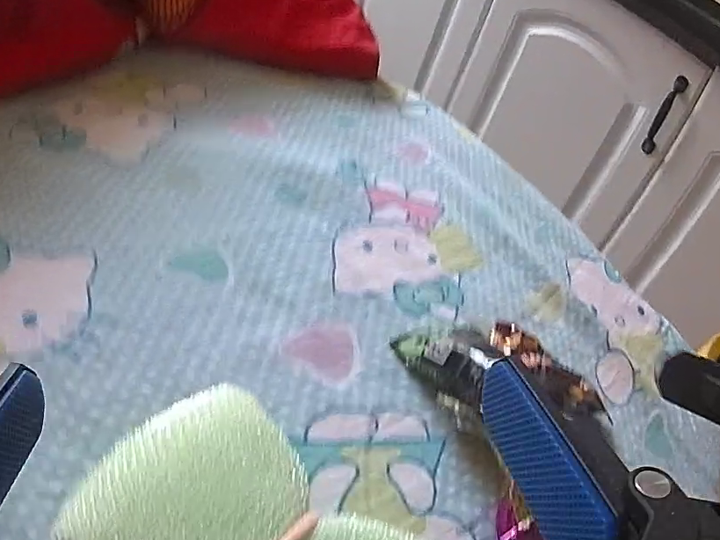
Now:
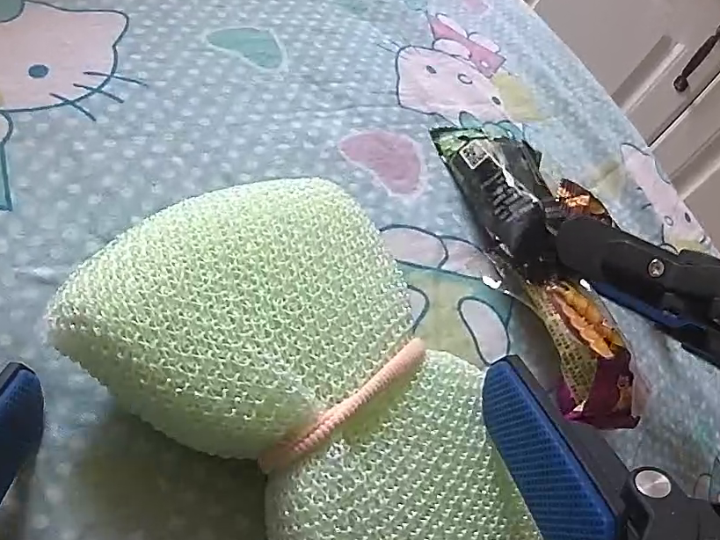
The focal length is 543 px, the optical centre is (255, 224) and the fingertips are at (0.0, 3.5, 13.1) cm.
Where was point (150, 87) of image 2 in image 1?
[120, 323]
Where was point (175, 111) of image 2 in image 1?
[141, 342]
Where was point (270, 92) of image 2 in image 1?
[219, 309]
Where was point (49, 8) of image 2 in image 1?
[31, 254]
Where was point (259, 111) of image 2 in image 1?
[211, 330]
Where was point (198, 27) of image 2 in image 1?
[155, 255]
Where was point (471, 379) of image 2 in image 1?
[357, 536]
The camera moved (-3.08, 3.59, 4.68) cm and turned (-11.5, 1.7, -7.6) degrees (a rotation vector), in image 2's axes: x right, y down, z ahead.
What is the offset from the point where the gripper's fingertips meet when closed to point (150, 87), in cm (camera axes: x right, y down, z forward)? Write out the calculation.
Same point in image 1: (120, 323)
Lens distortion: too large to triangulate
Depth by eye ≈ 17.9 cm
Right of the camera ≈ -3.6 cm
Down from the camera ≈ -4.7 cm
From the fingertips = (right, down, depth) − fingertips = (-3.6, -4.7, 17.9) − (0.0, 3.5, 13.1) = (-3.6, -8.2, 4.8) cm
Is that point where the fingertips would close? no
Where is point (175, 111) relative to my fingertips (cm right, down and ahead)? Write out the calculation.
Same point in image 1: (141, 342)
Lens distortion: too large to triangulate
Depth by eye ≈ 17.6 cm
Right of the camera = (x − centre x) × depth ÷ focal length = (175 − 255) × 17.6 ÷ 543 = -2.6 cm
Down from the camera = (y − centre y) × depth ÷ focal length = (111 − 224) × 17.6 ÷ 543 = -3.7 cm
From the fingertips = (right, down, depth) − fingertips = (-2.6, -3.7, 17.6) − (0.0, 3.5, 13.1) = (-2.6, -7.2, 4.5) cm
Is that point where the fingertips would close? no
